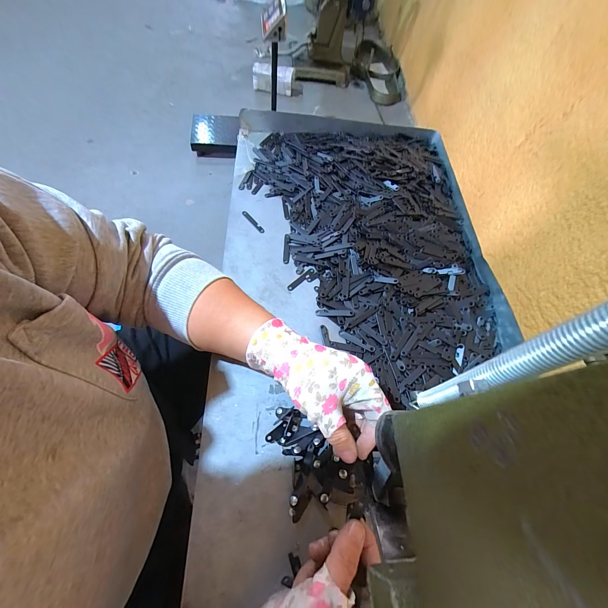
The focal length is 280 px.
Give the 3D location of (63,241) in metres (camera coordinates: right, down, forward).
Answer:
(-0.196, -0.051, 0.227)

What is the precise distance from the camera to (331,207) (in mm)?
462

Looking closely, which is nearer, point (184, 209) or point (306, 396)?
point (306, 396)

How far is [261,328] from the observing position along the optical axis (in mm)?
268

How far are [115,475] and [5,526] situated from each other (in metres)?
0.069

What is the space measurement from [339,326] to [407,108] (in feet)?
7.593

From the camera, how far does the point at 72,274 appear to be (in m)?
0.235

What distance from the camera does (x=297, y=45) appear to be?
1.954 m

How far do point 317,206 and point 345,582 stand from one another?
448mm

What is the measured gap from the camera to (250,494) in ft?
0.918

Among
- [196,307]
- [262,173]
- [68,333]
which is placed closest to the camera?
[68,333]

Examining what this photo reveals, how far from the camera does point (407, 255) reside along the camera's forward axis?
41.6 cm

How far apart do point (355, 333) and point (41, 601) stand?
33.6cm

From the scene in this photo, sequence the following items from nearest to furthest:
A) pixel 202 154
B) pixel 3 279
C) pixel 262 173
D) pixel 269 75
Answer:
pixel 3 279 → pixel 262 173 → pixel 202 154 → pixel 269 75

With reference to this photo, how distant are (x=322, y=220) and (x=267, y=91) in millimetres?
1949

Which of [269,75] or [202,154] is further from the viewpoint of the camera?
[269,75]

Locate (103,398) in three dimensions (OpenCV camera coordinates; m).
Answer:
(-0.168, 0.079, 0.233)

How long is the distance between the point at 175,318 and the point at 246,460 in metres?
0.167

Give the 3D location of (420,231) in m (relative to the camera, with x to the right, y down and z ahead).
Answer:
(0.181, -0.113, 0.430)

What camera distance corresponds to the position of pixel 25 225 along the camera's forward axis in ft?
0.666

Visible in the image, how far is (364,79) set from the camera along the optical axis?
2.090 metres

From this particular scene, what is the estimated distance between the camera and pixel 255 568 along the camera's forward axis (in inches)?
10.06

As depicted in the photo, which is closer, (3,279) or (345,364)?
(3,279)
